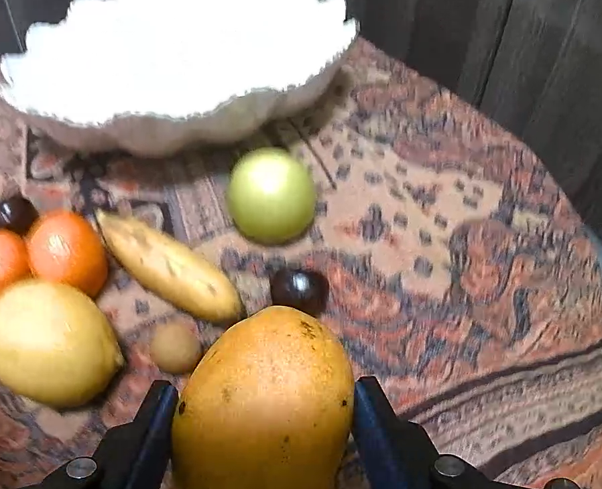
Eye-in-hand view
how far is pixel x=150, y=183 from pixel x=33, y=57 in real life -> 7.2 inches
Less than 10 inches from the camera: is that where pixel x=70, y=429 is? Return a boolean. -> true
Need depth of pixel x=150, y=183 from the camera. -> 10.0 inches
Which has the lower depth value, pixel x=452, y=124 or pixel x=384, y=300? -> pixel x=384, y=300
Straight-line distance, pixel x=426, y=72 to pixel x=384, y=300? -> 13.5 inches
